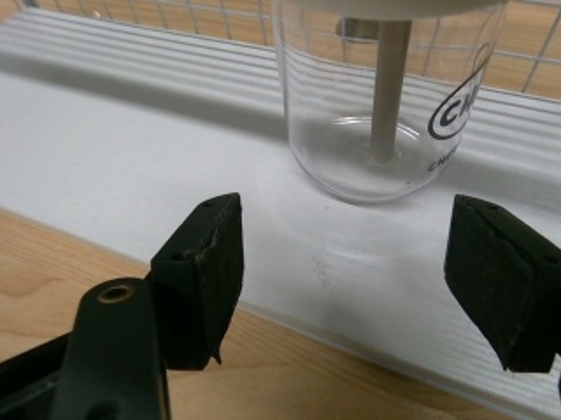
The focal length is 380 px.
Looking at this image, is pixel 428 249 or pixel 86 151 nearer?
pixel 428 249

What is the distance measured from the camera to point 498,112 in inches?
7.20

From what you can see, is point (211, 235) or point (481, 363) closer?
point (211, 235)

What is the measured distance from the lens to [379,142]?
12.4cm

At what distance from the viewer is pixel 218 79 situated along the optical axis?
224 mm

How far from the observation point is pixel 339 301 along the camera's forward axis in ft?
0.444

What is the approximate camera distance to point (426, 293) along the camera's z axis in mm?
133

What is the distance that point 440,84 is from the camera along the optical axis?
0.342ft

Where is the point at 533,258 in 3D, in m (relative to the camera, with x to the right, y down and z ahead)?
(0.047, 0.009, 0.067)

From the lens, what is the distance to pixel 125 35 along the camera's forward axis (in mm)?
268

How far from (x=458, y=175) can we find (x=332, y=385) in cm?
10.2

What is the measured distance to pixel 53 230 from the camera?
0.586 ft

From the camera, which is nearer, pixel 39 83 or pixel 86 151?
pixel 86 151

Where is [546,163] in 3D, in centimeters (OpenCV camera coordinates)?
(11.9, -2.1, 16.0)

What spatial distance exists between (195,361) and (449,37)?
0.320 ft

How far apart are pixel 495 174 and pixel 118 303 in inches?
6.18

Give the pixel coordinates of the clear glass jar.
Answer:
[388,97]

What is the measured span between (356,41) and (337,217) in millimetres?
76
